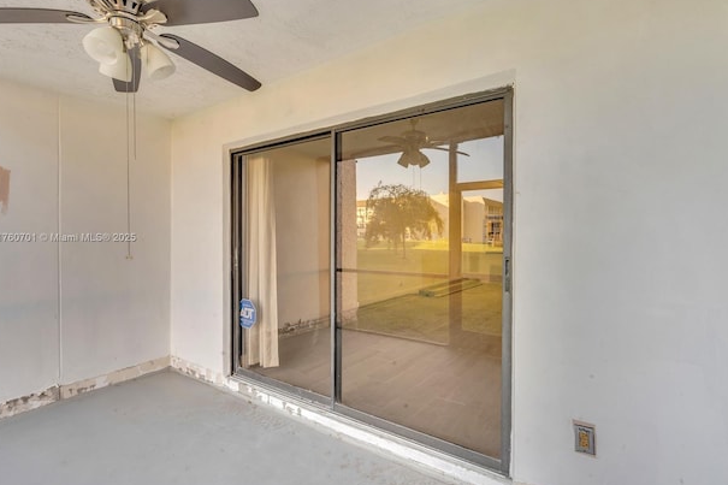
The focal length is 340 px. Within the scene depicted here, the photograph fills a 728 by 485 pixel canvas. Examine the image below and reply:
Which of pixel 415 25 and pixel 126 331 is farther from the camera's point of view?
pixel 126 331

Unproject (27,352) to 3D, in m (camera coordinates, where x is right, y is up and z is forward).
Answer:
(-2.62, -0.85, 2.71)

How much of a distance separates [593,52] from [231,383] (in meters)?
3.38

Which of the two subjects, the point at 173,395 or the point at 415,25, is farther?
the point at 173,395

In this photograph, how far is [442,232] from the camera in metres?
3.02

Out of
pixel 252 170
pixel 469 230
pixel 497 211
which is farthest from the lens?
pixel 252 170

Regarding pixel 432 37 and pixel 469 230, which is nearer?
pixel 432 37

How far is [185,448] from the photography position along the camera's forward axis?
2.24 metres

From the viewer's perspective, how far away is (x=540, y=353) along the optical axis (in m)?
1.66

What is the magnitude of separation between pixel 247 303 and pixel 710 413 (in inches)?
118

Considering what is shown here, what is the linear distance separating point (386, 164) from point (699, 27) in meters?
1.93

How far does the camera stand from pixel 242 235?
3.21m

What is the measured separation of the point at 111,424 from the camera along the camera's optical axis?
2514mm

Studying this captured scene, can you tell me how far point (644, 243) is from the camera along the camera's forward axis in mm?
1427

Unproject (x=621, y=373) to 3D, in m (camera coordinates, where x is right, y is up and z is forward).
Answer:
(1.11, -0.56, 1.48)

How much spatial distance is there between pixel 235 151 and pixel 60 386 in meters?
2.44

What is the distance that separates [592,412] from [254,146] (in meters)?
2.90

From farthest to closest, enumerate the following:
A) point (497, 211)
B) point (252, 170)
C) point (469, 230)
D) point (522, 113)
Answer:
point (252, 170)
point (469, 230)
point (497, 211)
point (522, 113)

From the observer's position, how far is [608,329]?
4.93 feet

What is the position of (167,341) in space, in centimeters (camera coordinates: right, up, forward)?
(-201, -101, 357)

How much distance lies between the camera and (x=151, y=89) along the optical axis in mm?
2753

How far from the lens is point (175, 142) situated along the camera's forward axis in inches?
138

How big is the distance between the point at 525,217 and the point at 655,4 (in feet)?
3.22
